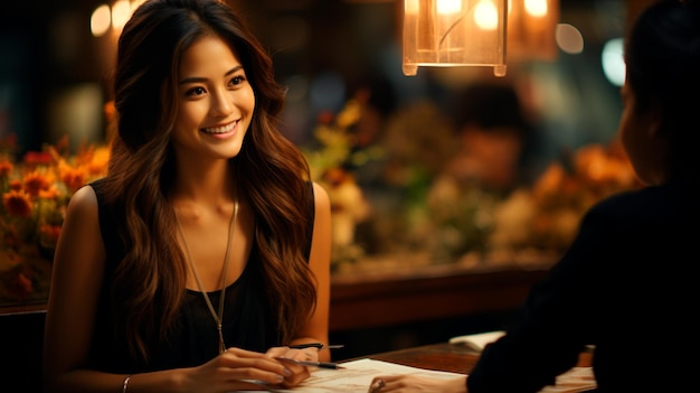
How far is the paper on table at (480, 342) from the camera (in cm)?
477.4
